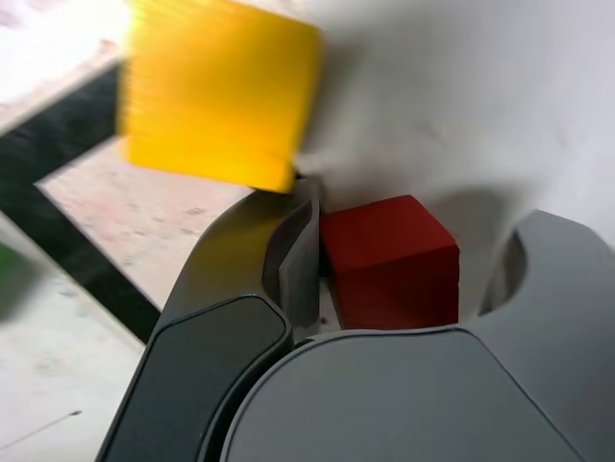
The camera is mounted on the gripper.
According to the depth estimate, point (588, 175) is 6.0 inches from the camera.
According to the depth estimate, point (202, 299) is 3.1 inches from the camera.
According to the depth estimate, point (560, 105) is 5.4 inches from the camera.
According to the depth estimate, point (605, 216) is 6.4 inches from the camera.
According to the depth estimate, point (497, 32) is 4.8 inches from the camera.
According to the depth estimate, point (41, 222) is 5.2 inches from the camera.
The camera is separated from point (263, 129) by 3.9 inches.
